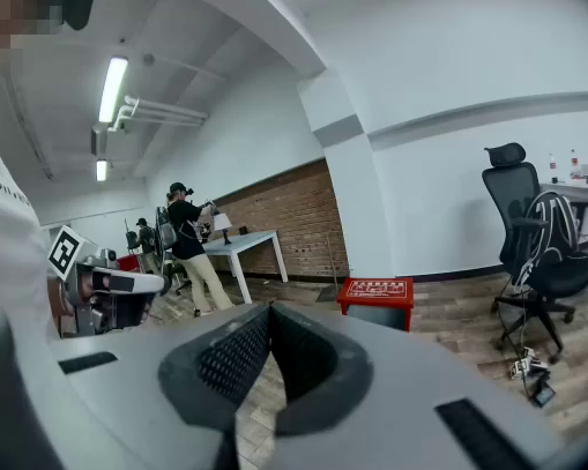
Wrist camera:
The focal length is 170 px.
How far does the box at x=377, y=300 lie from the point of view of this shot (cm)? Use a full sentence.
From the lens, the box at x=377, y=300 is about 77 cm away.
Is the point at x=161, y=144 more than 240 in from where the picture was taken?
no
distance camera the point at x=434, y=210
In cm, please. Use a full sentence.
The camera sees the point at x=434, y=210 at a depth of 136 cm.
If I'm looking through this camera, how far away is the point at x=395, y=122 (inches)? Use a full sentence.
The point at x=395, y=122 lies at roughly 47 in from the camera.
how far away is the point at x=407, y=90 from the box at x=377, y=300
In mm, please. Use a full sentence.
distance from the box at x=377, y=300 to the point at x=407, y=90 is roughly 1603 mm
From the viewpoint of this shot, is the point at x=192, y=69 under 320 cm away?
yes
